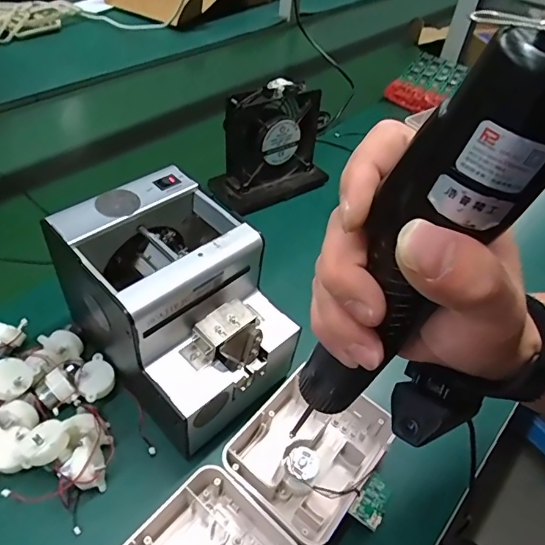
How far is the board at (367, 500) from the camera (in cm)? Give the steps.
Endpoints: (384, 483), (359, 522)
True size ≈ 3.7 cm
Size in pixels = √((384 − 359)² + (522 − 483)²) = 46 px
Focal length ≈ 450 px
Depth = focal length × true size / size in pixels = 450 × 3.7 / 46 = 36.2 cm
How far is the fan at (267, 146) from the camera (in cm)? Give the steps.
Endpoints: (270, 80), (269, 207)
True size ≈ 16.7 cm
Size in pixels = √((270 − 269)² + (207 − 80)²) = 127 px
Depth = focal length × true size / size in pixels = 450 × 16.7 / 127 = 59.2 cm
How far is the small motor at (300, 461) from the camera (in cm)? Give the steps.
Endpoints: (302, 445), (302, 481)
True size ≈ 2.8 cm
Size in pixels = 481 − 445 = 36 px
Depth = focal length × true size / size in pixels = 450 × 2.8 / 36 = 35.0 cm
